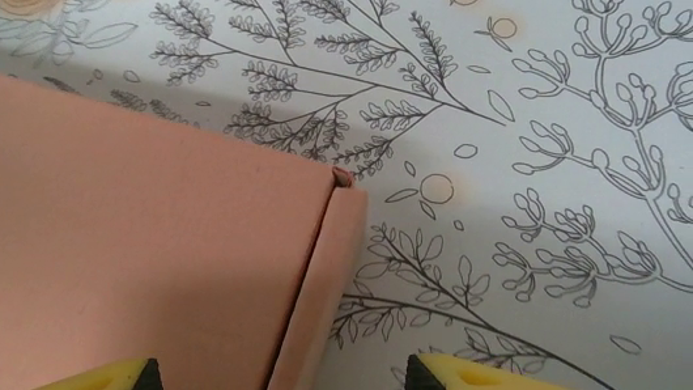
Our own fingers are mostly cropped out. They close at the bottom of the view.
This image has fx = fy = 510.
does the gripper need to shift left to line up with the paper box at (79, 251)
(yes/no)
yes

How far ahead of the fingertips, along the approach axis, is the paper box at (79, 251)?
1.2 inches

